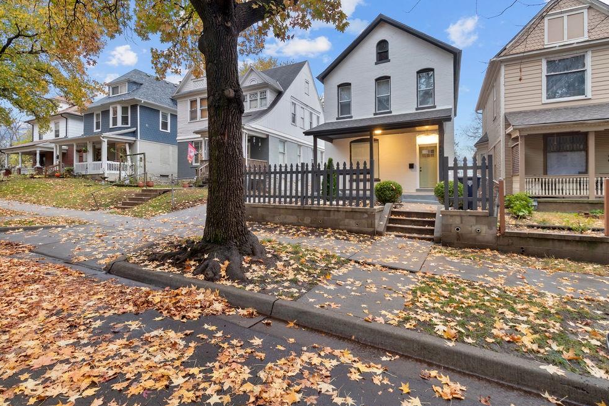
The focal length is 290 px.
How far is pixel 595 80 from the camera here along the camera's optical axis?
1150 centimetres

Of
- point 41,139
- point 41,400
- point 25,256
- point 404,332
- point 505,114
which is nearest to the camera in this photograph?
point 41,400

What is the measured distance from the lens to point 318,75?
50.6 ft

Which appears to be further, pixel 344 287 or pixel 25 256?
pixel 25 256

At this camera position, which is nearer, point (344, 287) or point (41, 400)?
point (41, 400)

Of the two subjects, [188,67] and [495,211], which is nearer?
[495,211]

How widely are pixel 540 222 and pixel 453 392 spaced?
7.87m

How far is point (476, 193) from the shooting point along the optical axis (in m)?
6.60

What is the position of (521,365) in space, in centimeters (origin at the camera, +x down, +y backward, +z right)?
(135, -241, 180)

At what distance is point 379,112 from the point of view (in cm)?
1418

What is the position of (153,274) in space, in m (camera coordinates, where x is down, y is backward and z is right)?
(1.11, -4.47, -2.36)

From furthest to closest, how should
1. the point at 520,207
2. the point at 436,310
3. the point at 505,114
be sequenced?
the point at 505,114 → the point at 520,207 → the point at 436,310

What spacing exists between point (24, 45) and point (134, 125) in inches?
316

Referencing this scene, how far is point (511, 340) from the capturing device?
109 inches

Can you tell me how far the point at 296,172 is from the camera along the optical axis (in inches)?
333

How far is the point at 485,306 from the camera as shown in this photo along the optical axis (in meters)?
3.52

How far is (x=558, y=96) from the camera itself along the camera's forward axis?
12.1 meters

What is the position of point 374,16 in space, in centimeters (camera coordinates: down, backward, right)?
(-915, -1404, 341)

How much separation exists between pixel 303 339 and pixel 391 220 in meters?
6.01

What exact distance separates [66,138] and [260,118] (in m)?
19.1

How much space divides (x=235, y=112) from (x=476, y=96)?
19.9 meters

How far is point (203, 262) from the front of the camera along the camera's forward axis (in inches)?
181

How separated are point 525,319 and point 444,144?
10.9m
